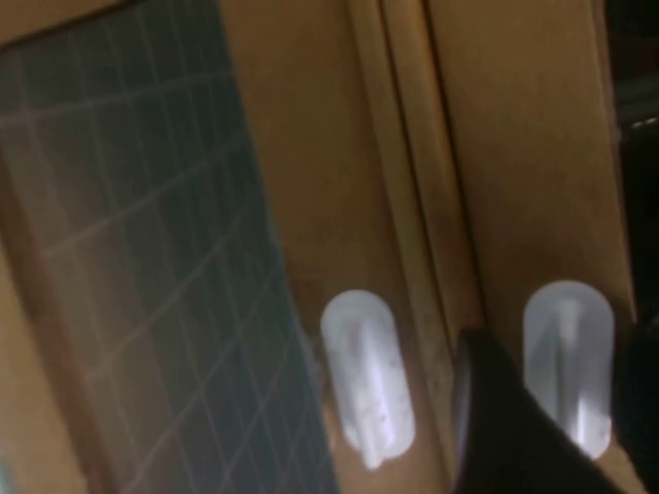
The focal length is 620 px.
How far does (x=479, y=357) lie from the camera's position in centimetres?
10.0

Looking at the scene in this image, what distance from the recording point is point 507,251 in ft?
0.383

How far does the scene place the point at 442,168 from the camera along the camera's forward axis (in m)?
0.114

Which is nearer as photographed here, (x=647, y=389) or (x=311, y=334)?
(x=647, y=389)

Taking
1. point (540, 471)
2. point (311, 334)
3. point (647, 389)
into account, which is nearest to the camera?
point (540, 471)

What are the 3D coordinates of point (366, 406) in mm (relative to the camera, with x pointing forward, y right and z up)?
(130, 9, -32)

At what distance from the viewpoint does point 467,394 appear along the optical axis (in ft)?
0.309

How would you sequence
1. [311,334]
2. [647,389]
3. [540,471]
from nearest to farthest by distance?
1. [540,471]
2. [647,389]
3. [311,334]

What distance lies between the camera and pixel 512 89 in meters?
0.108

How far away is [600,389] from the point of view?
0.373 ft

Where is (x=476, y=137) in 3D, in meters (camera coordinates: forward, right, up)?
(0.112, 0.028, 0.021)

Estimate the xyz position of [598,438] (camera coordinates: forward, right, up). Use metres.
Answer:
(0.116, 0.051, -0.034)

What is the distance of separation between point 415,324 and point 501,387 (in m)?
0.038

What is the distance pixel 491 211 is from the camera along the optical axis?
0.115 meters

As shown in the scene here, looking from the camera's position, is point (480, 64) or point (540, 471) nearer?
point (540, 471)

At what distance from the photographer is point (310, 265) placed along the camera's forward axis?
5.06 inches

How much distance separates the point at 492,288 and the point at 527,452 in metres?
0.051

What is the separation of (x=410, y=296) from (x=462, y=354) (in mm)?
19

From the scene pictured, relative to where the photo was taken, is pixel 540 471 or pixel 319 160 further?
pixel 319 160

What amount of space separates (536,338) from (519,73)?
4.7 centimetres

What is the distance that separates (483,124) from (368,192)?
0.025 m

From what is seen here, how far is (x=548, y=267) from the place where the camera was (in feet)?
0.377
